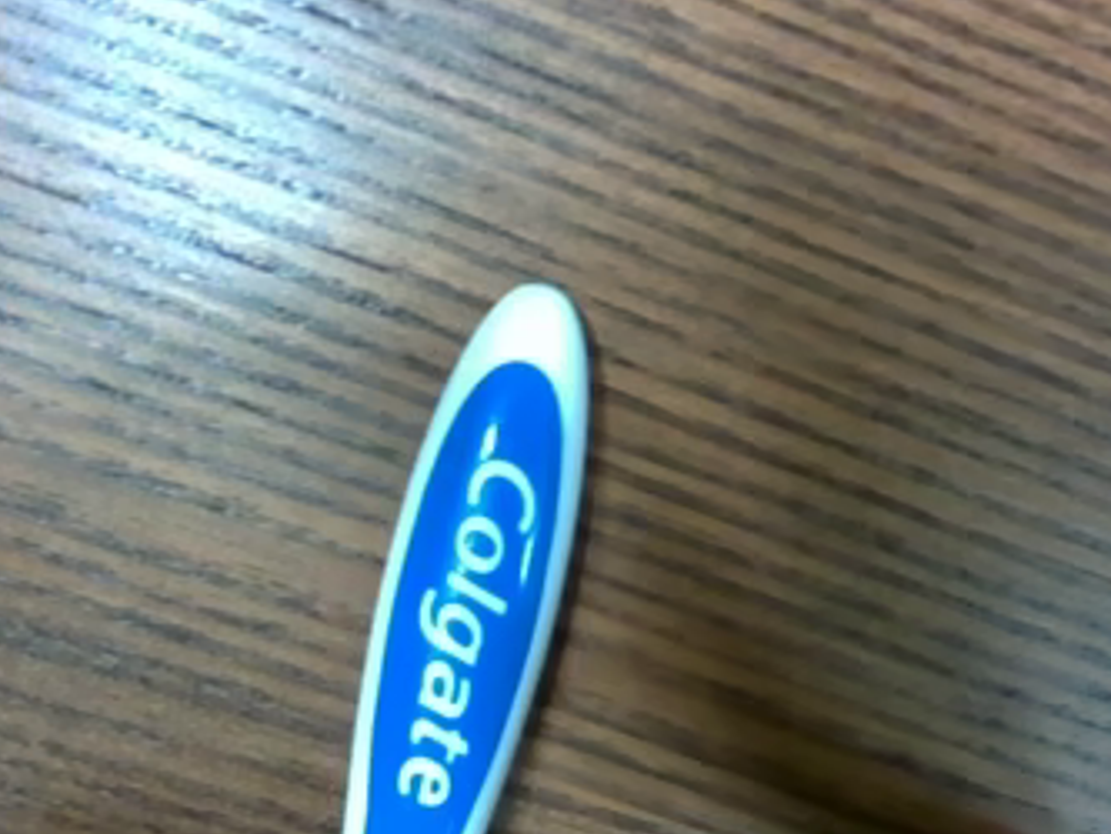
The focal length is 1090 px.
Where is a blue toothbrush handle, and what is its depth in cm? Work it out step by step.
Pixel: (478, 568)
Endpoints: (357, 706), (516, 745)
Span in pixels = √((516 − 357)² + (745 − 706)²) = 164 px
Real span ≈ 1.3 cm
Distance from the camera = focal length × real span / span in pixels = 1090 × 1.3 / 164 = 8.6 cm
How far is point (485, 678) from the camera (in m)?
0.08
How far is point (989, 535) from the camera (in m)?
0.09
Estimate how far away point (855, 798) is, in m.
0.10
